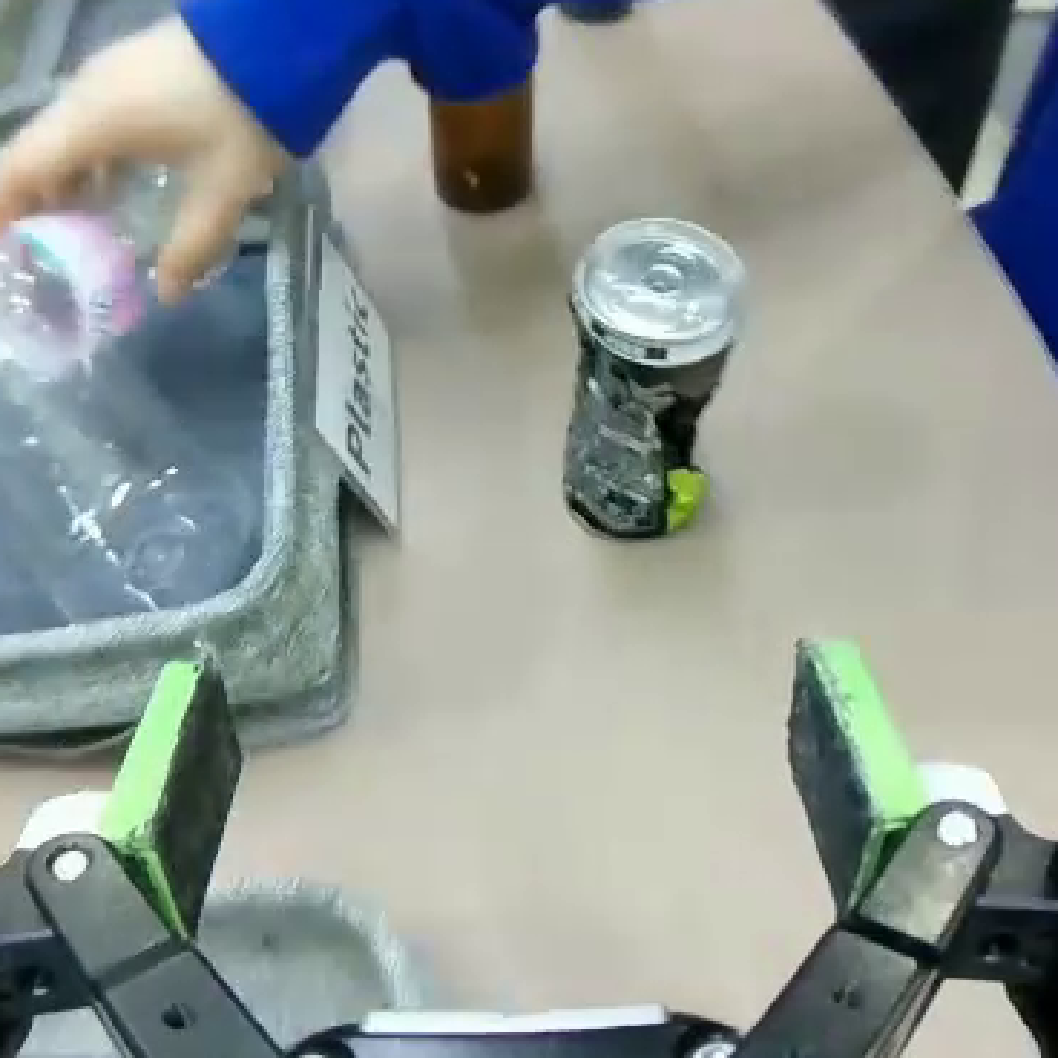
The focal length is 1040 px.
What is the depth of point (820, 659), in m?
0.125
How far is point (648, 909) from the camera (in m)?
0.320
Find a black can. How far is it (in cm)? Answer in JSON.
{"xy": [656, 294], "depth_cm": 32.0}
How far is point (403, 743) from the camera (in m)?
0.362
